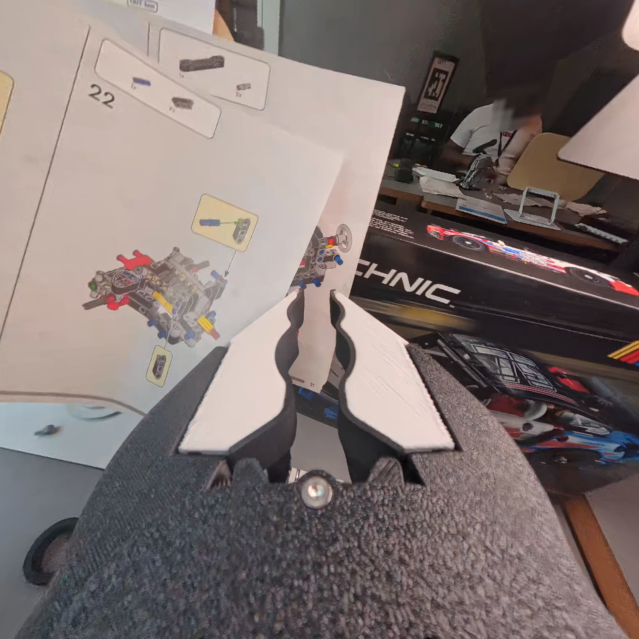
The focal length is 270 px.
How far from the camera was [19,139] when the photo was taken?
0.131 m

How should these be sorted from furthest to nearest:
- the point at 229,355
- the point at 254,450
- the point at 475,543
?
the point at 229,355
the point at 254,450
the point at 475,543

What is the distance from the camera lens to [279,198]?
15.6 cm

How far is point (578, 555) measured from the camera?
0.283 m

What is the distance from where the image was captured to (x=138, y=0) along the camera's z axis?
0.137 metres

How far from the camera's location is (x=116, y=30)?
0.441 ft

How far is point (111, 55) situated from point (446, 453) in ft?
0.732

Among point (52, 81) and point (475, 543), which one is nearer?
point (475, 543)

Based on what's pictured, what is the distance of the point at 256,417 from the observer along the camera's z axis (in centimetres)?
7.0

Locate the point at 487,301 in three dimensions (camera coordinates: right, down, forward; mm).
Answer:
(112, -12, 179)

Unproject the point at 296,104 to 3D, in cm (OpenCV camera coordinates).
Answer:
(-1.2, -11.7, 14.6)

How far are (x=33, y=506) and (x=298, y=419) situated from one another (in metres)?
0.263

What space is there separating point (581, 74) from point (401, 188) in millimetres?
724

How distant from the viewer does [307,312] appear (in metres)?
0.179

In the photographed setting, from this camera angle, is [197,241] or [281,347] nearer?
[281,347]

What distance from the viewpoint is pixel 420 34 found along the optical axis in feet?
7.884

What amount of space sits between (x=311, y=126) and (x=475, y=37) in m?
3.505
